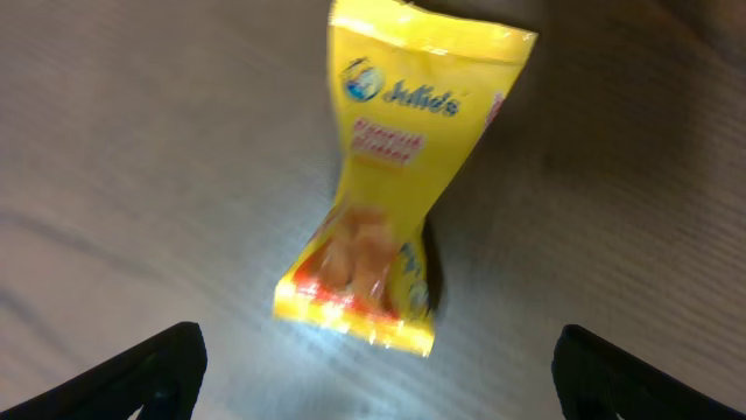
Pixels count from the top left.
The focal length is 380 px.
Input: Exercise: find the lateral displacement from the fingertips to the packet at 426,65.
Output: Roughly 1.7 centimeters to the right for the packet at 426,65.
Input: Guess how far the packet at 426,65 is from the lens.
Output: The camera is 12.0 centimeters from the packet at 426,65.
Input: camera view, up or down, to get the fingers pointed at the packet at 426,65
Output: I'd say up.
